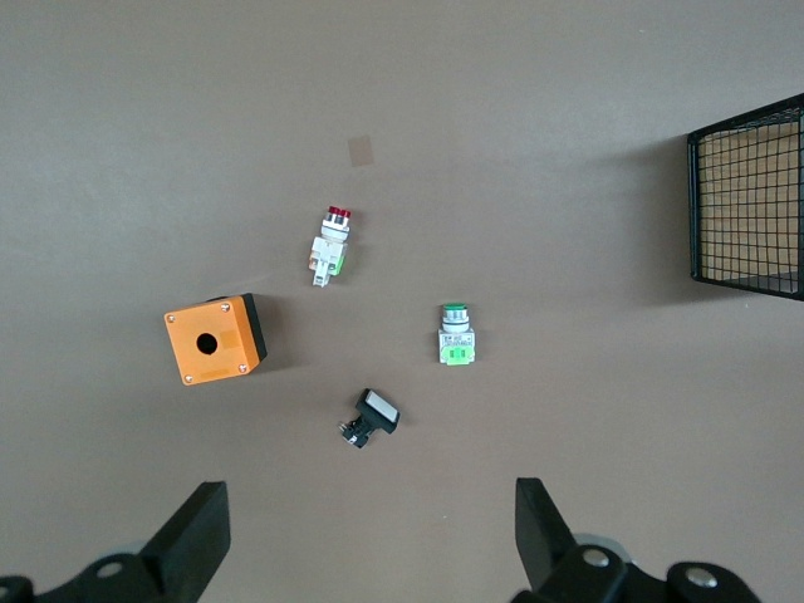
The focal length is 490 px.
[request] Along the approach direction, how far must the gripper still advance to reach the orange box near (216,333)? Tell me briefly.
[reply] Roughly 32.1 cm ahead of the tips.
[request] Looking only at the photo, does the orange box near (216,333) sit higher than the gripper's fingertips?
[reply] Yes.
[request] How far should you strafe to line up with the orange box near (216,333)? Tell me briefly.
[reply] Approximately 17.9 cm to the left.
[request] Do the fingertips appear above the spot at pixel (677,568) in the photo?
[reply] Yes.
